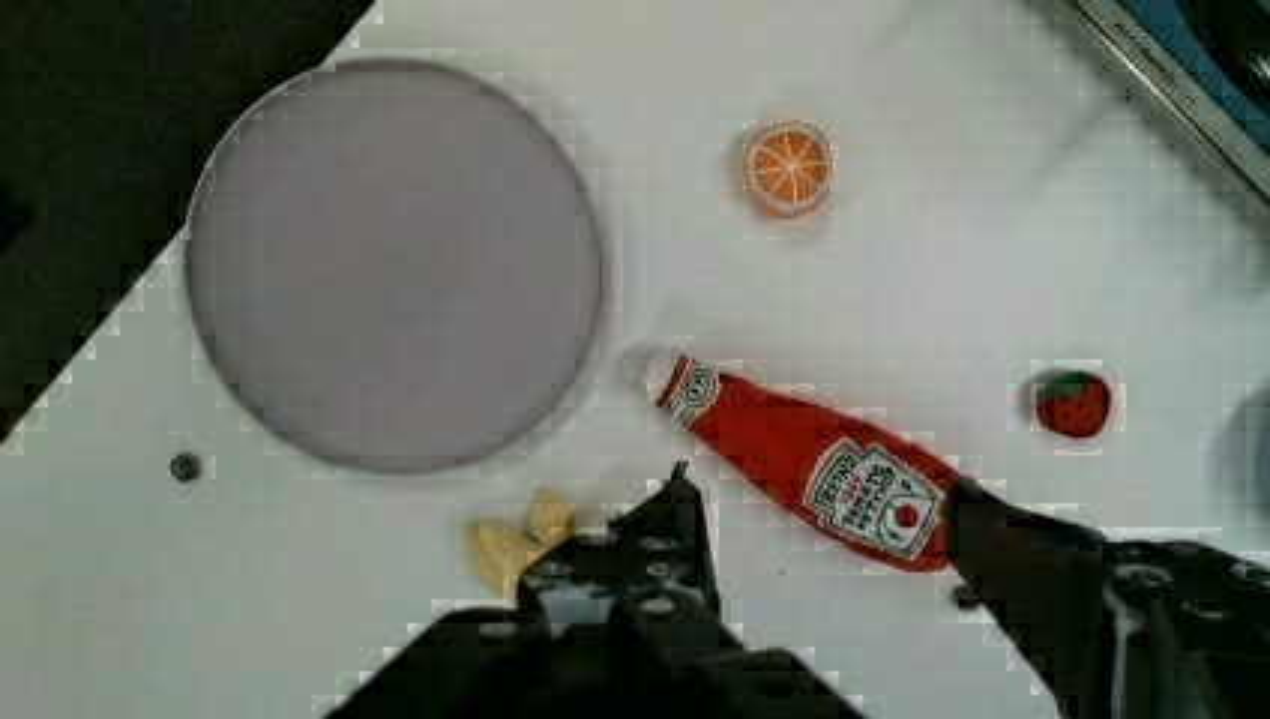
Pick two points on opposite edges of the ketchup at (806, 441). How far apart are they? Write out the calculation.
Physical size ≈ 5.8 cm
Edges: (779, 502), (822, 409)
Size in the image = √((822 - 779)² + (502 - 409)²) = 102 px
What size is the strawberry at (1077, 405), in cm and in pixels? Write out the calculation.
Physical size ≈ 4.2 cm
Edges: (1037, 405), (1109, 405)
Size in the image = 1109 - 1037 = 72 px
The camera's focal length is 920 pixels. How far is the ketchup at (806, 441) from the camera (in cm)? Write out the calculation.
Distance from the camera = focal length × physical size / size in the image = 920 × 5.8 / 102 = 52.3 cm
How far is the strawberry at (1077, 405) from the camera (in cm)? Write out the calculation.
Distance from the camera = focal length × physical size / size in the image = 920 × 4.2 / 72 = 53.7 cm
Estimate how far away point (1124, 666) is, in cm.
12.1
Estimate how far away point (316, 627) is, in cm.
54.7
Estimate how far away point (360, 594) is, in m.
0.548
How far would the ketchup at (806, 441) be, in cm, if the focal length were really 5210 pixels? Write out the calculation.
Distance from the camera = focal length × physical size / size in the image = 5210 × 5.8 / 102 = 296.3 cm
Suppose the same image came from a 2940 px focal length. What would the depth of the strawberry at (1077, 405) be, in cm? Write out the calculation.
Distance from the camera = focal length × physical size / size in the image = 2940 × 4.2 / 72 = 171.5 cm
